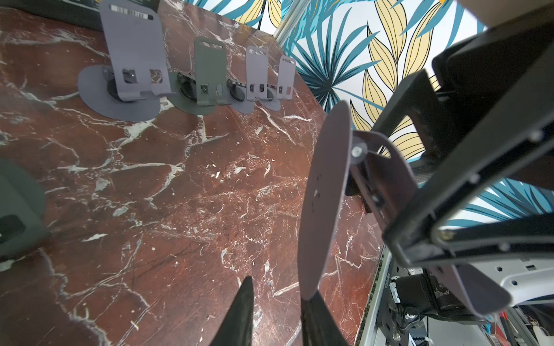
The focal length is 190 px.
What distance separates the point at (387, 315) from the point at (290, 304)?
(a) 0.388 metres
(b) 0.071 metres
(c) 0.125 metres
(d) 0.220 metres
d
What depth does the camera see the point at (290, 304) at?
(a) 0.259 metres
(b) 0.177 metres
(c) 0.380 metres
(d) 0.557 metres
a
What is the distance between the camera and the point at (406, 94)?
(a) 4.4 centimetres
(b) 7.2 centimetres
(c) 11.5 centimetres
c
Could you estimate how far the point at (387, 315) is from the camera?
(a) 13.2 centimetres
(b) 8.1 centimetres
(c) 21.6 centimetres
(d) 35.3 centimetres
d
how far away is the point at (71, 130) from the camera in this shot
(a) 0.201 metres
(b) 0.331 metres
a
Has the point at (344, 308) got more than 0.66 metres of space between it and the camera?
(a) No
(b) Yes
a
